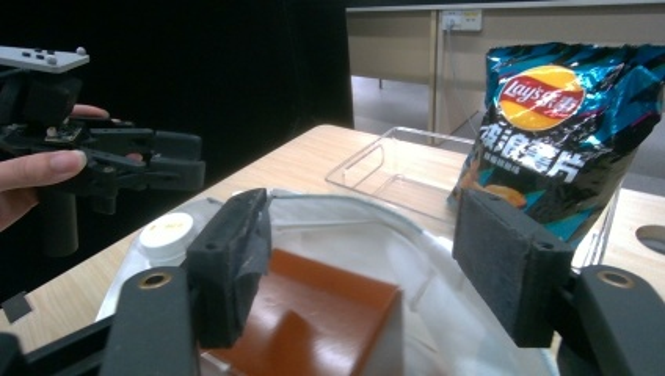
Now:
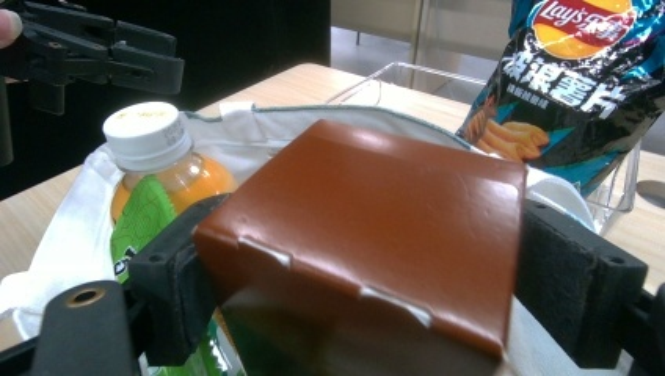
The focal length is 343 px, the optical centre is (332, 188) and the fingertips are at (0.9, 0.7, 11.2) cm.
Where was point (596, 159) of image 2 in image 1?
[572, 217]
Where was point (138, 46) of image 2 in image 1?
[170, 155]
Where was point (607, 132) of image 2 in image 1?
[575, 193]
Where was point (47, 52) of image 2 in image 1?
[103, 176]
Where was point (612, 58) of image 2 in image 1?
[569, 129]
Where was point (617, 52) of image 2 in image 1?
[572, 124]
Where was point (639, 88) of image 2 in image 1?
[594, 155]
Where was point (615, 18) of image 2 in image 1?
[567, 94]
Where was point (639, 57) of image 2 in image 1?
[592, 127]
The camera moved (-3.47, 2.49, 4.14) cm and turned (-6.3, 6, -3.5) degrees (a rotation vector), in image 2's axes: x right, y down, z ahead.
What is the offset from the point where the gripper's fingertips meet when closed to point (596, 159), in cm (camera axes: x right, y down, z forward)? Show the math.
Same point in image 1: (572, 217)
Lens distortion: small
Corrected for the turn = (572, 217) rotated by (6.3, -6, 3.5) degrees = (520, 191)
Disparity in x = 520 − 596 = -76 px
Pixels from centre = 520 − 332 = 188 px
Depth = (focal length × move right − pixels from centre × move ahead) ÷ disparity = (343 × (-3.47) − 188 × 4.14) ÷ (-76) = (-1190.21 − 778.32) ÷ (-76) = -1968.53 ÷ (-76) = 25.9 cm
Right of the camera ≈ 20.2 cm
Down from the camera ≈ -2.3 cm
Offset = (right, down, depth) − fingertips = (20.2, -2.3, 25.9) − (0.9, 0.7, 11.2) = (19.3, -3.0, 14.7) cm
Between the fingers? no
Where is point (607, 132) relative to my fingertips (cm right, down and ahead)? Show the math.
Same point in image 1: (575, 193)
Lens distortion: small
Corrected for the turn = (575, 193) rotated by (6.3, -6, 3.5) degrees = (525, 169)
Disparity in x = 525 − 607 = -82 px
Pixels from centre = 525 − 332 = 193 px
Depth = (focal length × move right − pixels from centre × move ahead) ÷ disparity = (343 × (-3.47) − 193 × 4.14) ÷ (-82) = (-1190.21 − 799.02) ÷ (-82) = -1989.23 ÷ (-82) = 24.3 cm
Right of the camera ≈ 19.8 cm
Down from the camera ≈ -4.0 cm
Offset = (right, down, depth) − fingertips = (19.8, -4.0, 24.3) − (0.9, 0.7, 11.2) = (18.9, -4.7, 13.1) cm
Between the fingers? no
